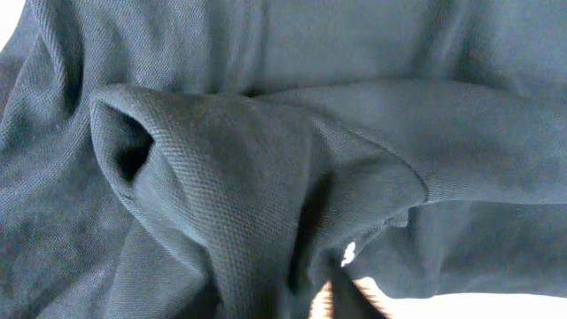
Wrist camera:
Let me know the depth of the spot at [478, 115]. 5.2 in
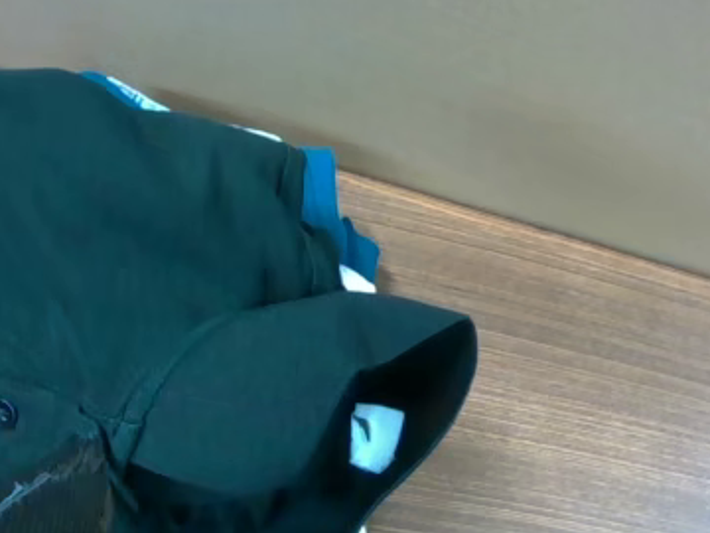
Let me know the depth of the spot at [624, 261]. 19.6 in
